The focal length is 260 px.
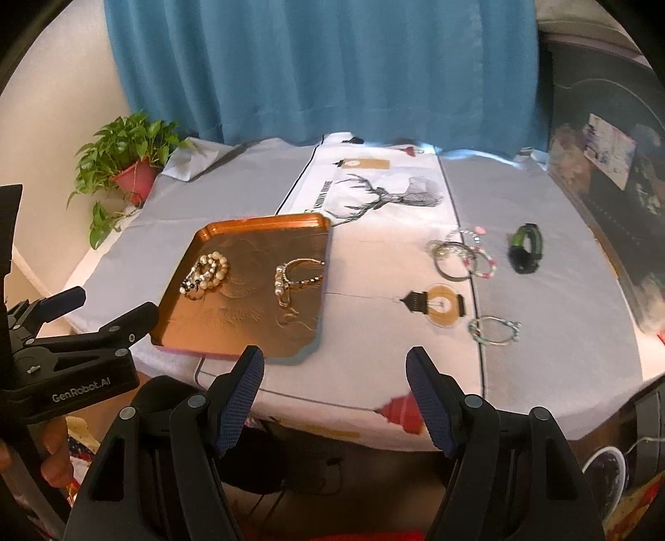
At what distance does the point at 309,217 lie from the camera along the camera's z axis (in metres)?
0.411

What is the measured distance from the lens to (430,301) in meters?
0.295

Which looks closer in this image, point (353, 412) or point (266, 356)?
point (353, 412)

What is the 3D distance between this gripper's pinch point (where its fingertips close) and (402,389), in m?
0.141

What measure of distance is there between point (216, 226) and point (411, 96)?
53.4cm

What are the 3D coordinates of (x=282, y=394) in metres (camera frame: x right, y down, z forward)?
(-0.053, 0.115, 0.242)

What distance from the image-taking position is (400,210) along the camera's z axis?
16.38 inches

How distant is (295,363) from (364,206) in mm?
294

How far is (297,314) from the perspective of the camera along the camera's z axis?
304 mm

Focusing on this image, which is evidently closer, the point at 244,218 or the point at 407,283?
the point at 407,283

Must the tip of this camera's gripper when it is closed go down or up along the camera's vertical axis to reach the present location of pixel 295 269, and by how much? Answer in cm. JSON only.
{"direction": "up", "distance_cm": 5.3}

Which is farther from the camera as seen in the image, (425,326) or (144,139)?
(144,139)

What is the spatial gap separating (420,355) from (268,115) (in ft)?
2.574

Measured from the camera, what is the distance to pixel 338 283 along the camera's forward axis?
32.8cm

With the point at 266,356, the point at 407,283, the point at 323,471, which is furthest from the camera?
the point at 323,471

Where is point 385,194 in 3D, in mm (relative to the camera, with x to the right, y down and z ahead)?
(97, -161, 452)

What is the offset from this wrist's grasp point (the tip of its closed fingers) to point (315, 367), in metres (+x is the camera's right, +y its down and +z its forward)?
(-0.020, 0.053, 0.129)

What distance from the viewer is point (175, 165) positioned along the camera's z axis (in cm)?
59.5

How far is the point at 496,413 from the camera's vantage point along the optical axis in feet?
0.209

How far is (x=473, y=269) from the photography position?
0.316m

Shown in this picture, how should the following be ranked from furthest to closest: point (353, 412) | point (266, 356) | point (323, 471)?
point (323, 471) > point (266, 356) > point (353, 412)

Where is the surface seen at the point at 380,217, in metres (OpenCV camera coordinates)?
(0.079, -0.107, 0.410)

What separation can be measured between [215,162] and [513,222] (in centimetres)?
77.4

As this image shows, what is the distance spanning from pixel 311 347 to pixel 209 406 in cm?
20.6

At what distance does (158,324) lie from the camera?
0.310m

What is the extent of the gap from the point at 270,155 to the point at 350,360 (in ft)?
2.044

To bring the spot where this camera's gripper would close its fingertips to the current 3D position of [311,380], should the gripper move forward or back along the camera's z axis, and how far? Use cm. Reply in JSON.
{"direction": "forward", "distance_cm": 11.9}
